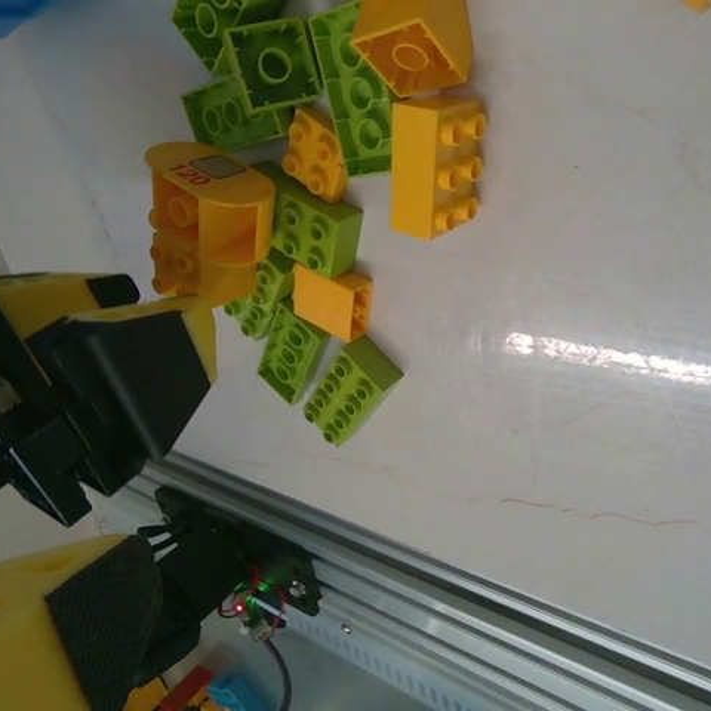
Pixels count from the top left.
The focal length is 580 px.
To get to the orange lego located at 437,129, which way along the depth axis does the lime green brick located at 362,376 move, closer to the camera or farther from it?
closer
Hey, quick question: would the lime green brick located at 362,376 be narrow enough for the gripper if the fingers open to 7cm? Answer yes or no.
yes
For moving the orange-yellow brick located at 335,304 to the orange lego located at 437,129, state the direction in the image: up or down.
up
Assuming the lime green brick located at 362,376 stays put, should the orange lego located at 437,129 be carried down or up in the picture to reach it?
down
